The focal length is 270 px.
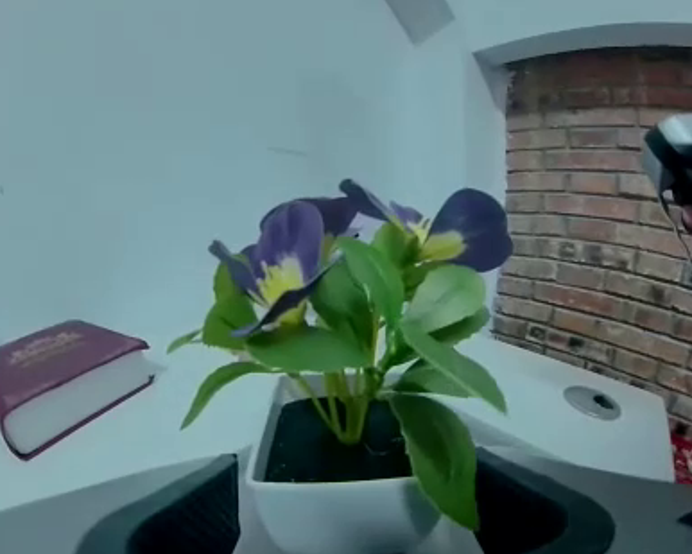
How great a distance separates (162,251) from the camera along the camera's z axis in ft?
1.24

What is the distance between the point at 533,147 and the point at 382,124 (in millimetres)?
400

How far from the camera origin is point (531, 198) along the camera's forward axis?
0.63 metres

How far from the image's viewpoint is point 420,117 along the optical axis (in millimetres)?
648

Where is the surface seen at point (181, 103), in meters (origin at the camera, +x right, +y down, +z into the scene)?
(-0.255, -0.282, 0.367)

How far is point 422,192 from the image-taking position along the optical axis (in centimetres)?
66.7

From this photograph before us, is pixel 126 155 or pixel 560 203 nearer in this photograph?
pixel 126 155

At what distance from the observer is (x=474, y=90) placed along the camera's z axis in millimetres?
578

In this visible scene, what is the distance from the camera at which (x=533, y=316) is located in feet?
2.07

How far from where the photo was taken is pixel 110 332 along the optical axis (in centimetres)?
25.3

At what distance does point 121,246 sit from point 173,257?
3.15 inches

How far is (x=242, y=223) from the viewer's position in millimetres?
452

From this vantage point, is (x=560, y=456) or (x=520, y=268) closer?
(x=560, y=456)

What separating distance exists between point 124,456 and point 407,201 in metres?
0.70

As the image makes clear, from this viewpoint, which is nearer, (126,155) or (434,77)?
(126,155)

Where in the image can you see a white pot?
(334, 497)

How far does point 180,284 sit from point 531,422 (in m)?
0.49

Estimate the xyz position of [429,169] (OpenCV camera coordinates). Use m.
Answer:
(0.202, -0.271, 0.647)
